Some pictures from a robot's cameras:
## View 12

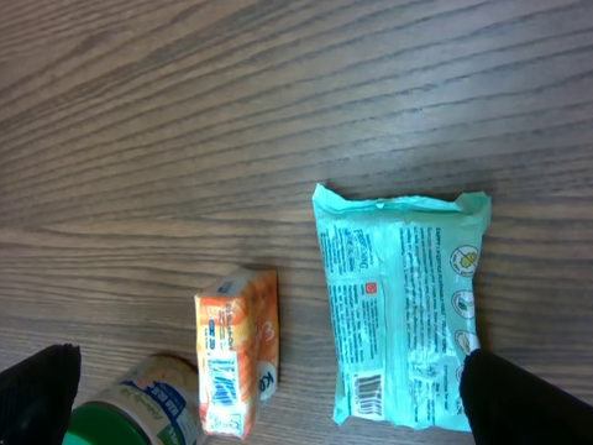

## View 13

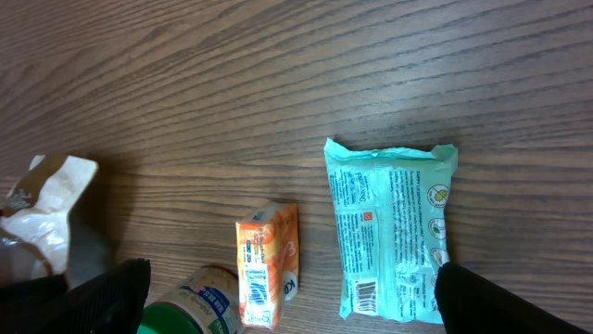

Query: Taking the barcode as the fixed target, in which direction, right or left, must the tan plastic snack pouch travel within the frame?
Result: Right.
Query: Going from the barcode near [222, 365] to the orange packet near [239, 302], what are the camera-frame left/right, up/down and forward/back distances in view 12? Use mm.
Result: 9 mm to the right; 31 mm up; 4 mm back.
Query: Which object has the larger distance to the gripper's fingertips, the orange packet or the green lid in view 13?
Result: The green lid.
